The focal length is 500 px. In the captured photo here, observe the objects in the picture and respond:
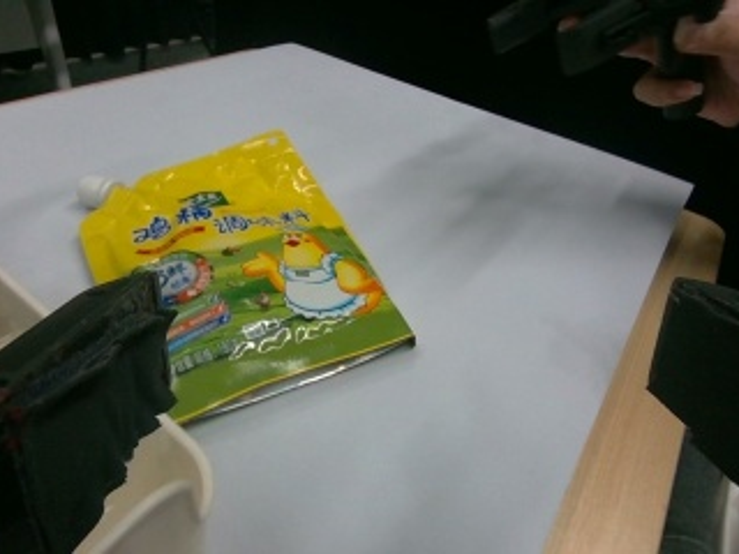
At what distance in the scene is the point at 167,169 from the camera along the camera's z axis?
34.4cm

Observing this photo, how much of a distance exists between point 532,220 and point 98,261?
0.30 meters

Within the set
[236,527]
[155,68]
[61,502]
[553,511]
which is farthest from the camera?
[155,68]

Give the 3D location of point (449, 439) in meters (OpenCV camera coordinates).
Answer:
(0.036, 0.074, 0.226)

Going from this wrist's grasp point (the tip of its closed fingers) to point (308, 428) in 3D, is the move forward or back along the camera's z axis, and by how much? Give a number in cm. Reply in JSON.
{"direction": "forward", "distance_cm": 10.7}

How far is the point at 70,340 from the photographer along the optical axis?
0.210 feet

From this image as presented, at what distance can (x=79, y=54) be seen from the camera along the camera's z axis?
2.05 metres

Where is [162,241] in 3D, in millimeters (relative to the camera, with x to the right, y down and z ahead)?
(-116, -20, 279)

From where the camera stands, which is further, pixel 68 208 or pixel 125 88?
pixel 125 88

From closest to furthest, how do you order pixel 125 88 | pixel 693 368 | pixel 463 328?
pixel 693 368
pixel 463 328
pixel 125 88

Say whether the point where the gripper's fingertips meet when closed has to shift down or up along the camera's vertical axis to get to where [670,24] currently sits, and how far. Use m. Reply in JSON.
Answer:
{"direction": "up", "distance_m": 0.149}

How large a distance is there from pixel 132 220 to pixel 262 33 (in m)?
1.27

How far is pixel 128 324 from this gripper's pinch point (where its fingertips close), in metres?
0.06

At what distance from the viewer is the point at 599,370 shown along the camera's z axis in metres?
0.27

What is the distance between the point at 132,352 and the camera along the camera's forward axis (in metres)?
0.07

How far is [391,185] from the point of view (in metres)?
0.40

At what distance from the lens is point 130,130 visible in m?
0.41

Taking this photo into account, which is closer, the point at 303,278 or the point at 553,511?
the point at 553,511

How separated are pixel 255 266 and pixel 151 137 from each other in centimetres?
21.4

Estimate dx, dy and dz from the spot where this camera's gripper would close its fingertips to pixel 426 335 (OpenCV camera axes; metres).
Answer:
(0.023, 0.024, 0.160)

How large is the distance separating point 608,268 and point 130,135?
38.1 centimetres

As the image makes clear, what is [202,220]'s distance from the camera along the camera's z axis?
11.49 inches

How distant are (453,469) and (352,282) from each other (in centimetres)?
10.7

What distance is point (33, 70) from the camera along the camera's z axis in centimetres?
190.4

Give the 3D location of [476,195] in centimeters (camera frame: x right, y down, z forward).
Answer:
(8.6, -6.6, 40.4)

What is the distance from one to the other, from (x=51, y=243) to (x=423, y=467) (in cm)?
24.4

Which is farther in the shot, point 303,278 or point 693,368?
point 303,278
